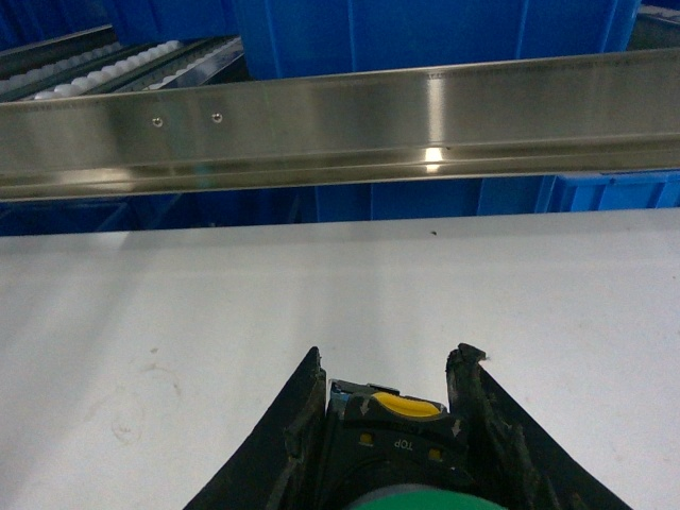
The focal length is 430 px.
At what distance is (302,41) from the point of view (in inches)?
13.82

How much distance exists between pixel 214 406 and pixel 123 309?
0.529ft

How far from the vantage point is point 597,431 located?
30.5 centimetres

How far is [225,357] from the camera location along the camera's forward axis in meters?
0.376

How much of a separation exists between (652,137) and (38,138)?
21.72 inches

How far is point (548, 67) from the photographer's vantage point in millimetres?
319

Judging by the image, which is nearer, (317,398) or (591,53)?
(317,398)

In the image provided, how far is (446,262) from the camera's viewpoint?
43.5 cm

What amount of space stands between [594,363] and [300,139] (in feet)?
1.019

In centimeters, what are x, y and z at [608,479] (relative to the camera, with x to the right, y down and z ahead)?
(17.3, 14.5, 28.2)

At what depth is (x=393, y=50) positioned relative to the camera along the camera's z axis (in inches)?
13.99

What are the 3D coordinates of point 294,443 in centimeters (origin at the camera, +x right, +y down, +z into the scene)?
(-0.9, 2.9, 6.8)

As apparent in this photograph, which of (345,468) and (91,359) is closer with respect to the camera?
(345,468)

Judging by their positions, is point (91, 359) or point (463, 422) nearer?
point (463, 422)

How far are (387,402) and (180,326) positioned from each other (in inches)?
14.38

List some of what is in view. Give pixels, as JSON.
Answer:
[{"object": "green-capped push button", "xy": [409, 502]}]

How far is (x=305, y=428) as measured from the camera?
0.235ft

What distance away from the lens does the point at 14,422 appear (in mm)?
352
